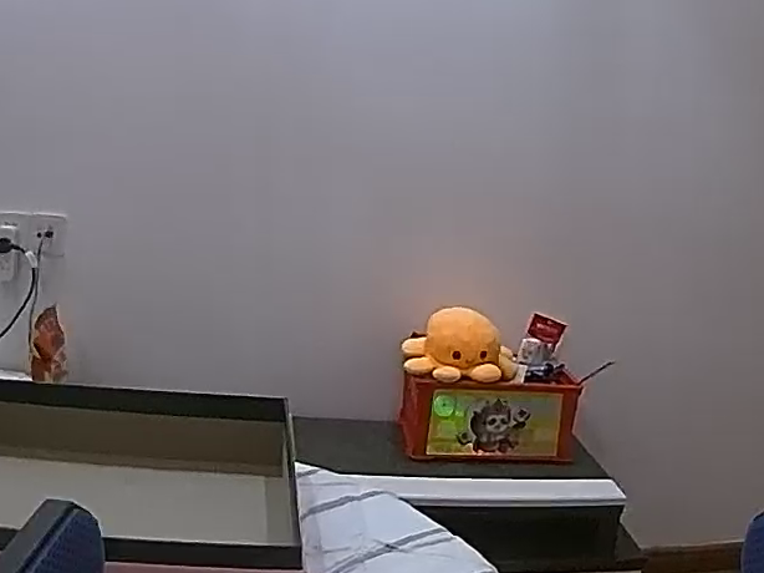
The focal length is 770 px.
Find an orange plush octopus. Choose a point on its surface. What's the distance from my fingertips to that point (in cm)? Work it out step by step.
Where the fingertips would meet: pixel (423, 505), depth ~ 12.9 cm
Orange plush octopus: pixel (456, 346), depth ~ 140.6 cm
Forward = object depth - fingertip depth = 140.6 - 12.9 = 127.7 cm
Right of the fingertips ~ 7.0 cm
Down from the fingertips ~ 6.1 cm
Straight-line distance = sqrt(forward**2 + right**2 + down**2) = sqrt(127.7**2 + 7.0**2 + 6.1**2) = 128.0 cm
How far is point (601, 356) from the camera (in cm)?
166.7
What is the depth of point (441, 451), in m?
1.425
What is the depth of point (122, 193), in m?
1.468
